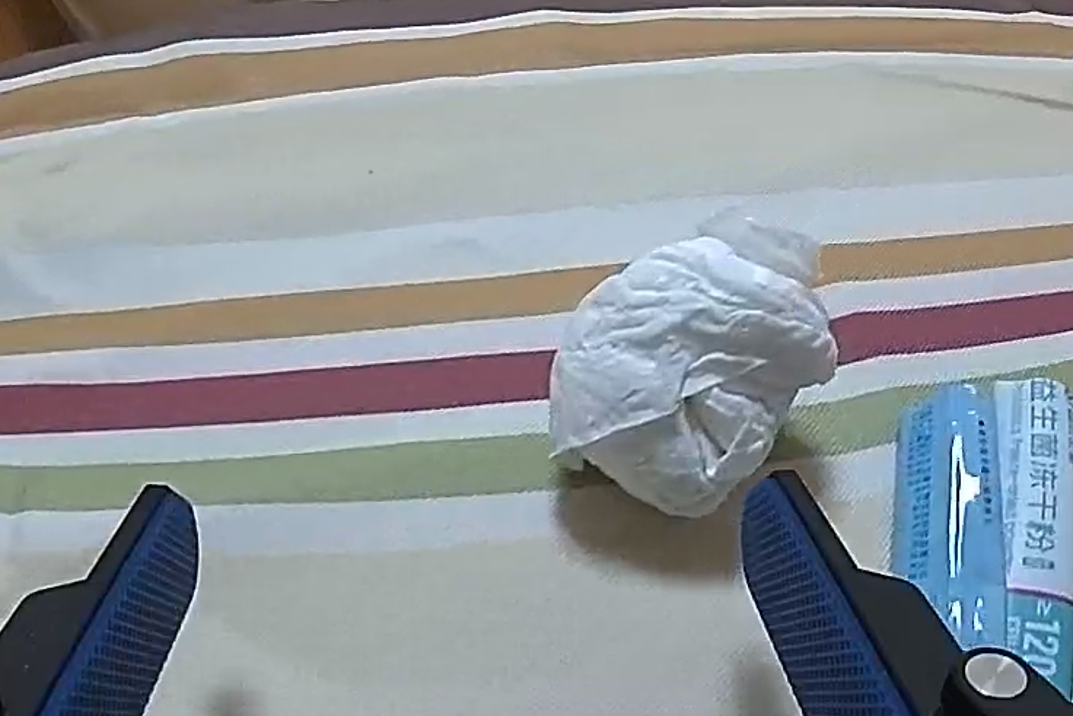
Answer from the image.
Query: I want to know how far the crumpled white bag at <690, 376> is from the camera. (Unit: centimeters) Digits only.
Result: 13.1
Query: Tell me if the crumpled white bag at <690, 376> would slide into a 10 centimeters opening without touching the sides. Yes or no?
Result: Yes
